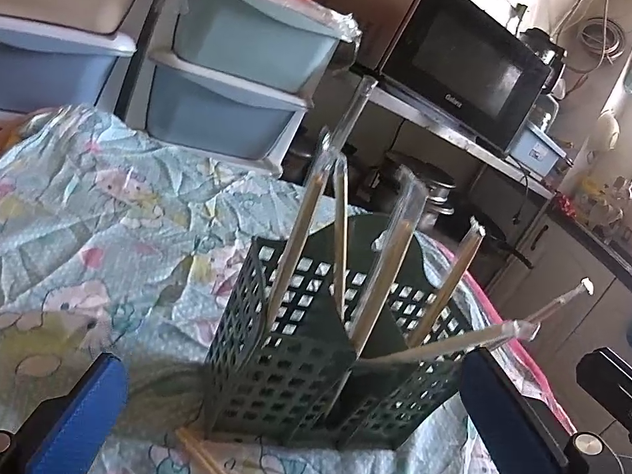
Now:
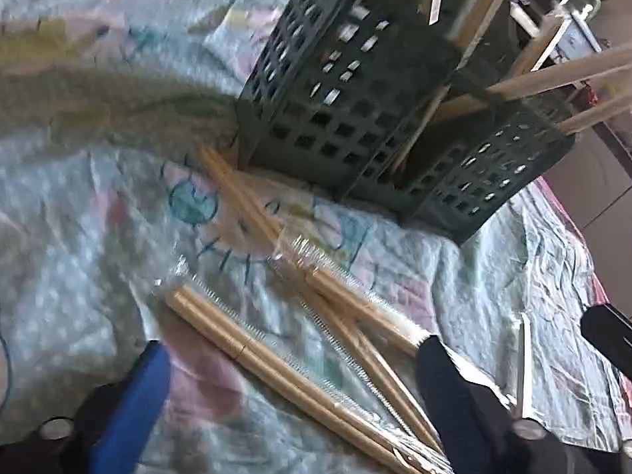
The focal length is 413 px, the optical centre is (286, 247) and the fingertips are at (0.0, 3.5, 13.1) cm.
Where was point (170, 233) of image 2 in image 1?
out of view
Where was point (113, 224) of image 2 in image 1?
out of view
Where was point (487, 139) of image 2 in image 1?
[395, 389]
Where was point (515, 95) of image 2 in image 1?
[410, 360]
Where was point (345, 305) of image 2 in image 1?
out of view
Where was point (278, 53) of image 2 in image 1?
[223, 352]
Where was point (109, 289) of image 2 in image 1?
out of view
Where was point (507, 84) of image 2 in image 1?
[402, 354]
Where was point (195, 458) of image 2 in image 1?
out of view
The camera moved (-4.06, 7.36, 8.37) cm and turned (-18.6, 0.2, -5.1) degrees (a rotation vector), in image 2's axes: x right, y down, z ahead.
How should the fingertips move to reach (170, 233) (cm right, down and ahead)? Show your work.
Same point in image 1: out of view, so can't triangulate
Estimated depth ≈ 15.5 cm
Right of the camera ≈ -4.5 cm
Down from the camera ≈ -0.6 cm
Offset = (right, down, depth) − fingertips = (-4.5, -0.6, 15.5) − (0.0, 3.5, 13.1) = (-4.5, -4.1, 2.4) cm
Between the fingers? no
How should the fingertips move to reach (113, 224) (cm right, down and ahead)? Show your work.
Same point in image 1: out of view, so can't triangulate
Estimated depth ≈ 14.3 cm
Right of the camera ≈ -6.4 cm
Down from the camera ≈ -0.9 cm
Offset = (right, down, depth) − fingertips = (-6.4, -0.9, 14.3) − (0.0, 3.5, 13.1) = (-6.4, -4.4, 1.2) cm
Between the fingers? no
